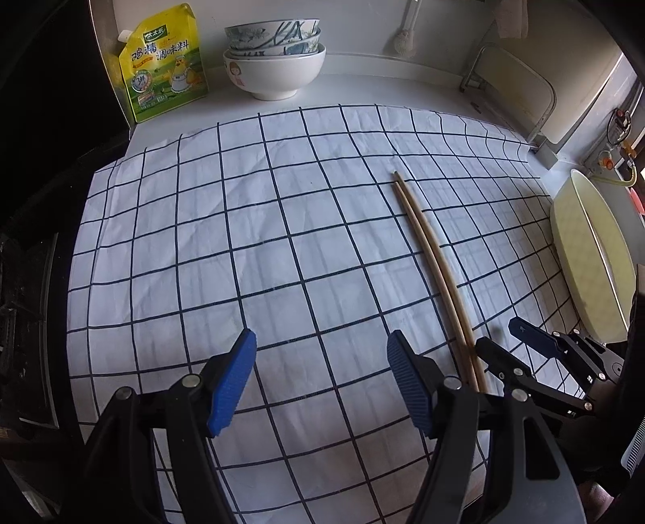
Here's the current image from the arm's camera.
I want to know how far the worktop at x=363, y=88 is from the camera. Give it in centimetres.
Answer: 31.8 centimetres, roughly.
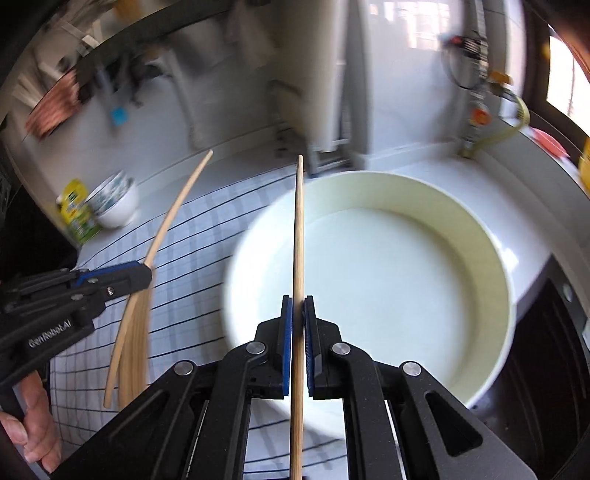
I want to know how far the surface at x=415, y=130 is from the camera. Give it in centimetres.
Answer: 34.7 centimetres, roughly.
